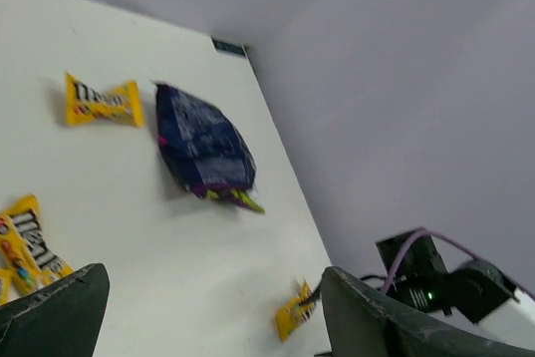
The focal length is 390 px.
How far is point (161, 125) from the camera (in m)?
0.603
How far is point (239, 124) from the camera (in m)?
0.796
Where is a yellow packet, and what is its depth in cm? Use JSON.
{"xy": [87, 106], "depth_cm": 50.8}
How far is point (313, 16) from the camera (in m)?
0.851
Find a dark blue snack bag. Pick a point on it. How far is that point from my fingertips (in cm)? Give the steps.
Where the fingertips would meet: at (212, 274), depth ≈ 14.9 cm
Dark blue snack bag: at (206, 154), depth ≈ 60.3 cm
Forward = object depth - fingertip depth = 60.3 - 14.9 = 45.4 cm
Right of the fingertips ≈ -2.5 cm
Down from the fingertips ≈ -13.4 cm
Total distance = √(forward² + right² + down²) = √(45.4² + (-2.5)² + (-13.4)²) = 47.4 cm
